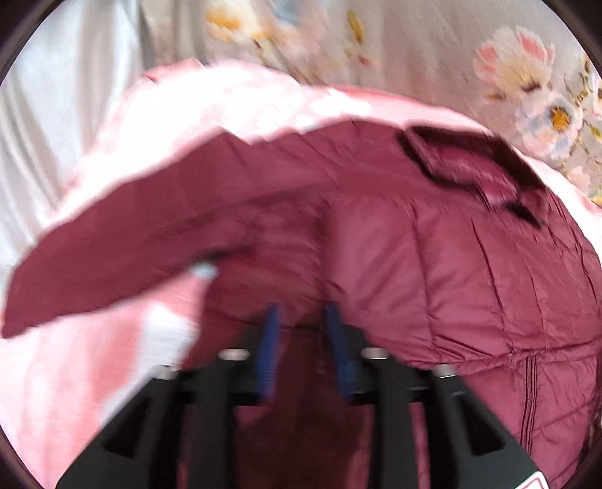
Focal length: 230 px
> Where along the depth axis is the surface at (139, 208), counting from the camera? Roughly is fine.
It's about 17 centimetres away.
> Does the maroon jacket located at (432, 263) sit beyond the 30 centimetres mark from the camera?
no
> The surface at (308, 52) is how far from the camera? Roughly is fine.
About 34 centimetres.
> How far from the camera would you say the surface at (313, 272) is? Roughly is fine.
Somewhere near 14 centimetres.
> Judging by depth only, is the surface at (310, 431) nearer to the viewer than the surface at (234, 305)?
yes
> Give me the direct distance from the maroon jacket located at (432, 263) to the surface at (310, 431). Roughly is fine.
I'd say 13 centimetres.
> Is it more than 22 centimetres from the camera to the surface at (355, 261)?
no
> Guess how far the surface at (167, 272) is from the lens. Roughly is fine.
14 centimetres.
